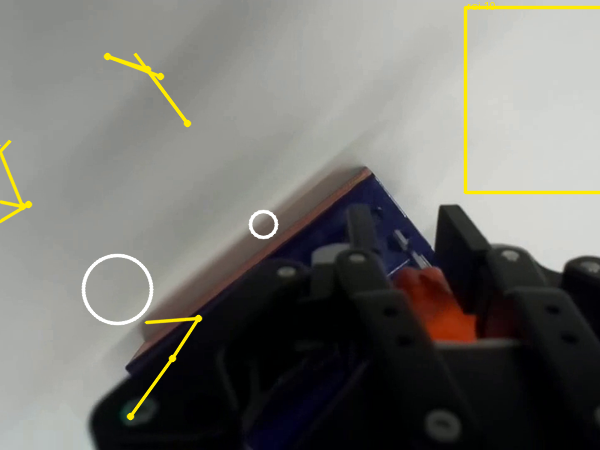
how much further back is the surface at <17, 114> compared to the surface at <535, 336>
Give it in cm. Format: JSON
{"estimate_cm": 15.6}
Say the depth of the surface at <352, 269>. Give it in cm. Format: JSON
{"estimate_cm": 11.6}
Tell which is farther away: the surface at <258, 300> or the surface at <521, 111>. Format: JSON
{"estimate": "surface at <521, 111>"}
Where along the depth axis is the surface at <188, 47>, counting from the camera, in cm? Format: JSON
{"estimate_cm": 23.0}
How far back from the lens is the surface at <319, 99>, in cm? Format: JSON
{"estimate_cm": 24.0}
